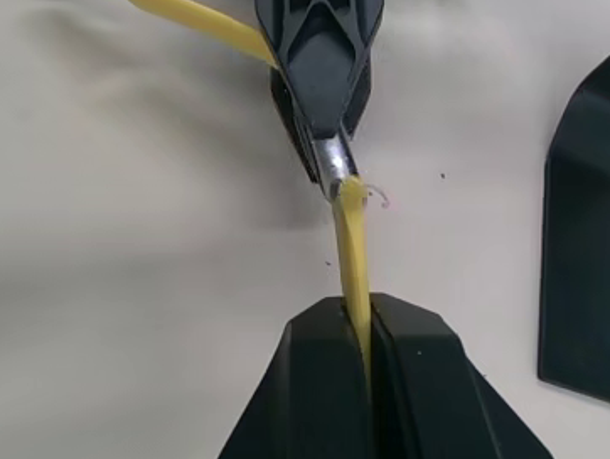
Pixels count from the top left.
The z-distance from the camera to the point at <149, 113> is 20.2cm.
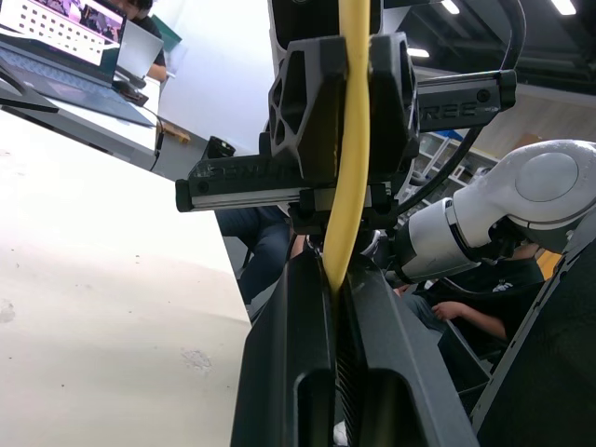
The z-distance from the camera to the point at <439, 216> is 30.4cm.
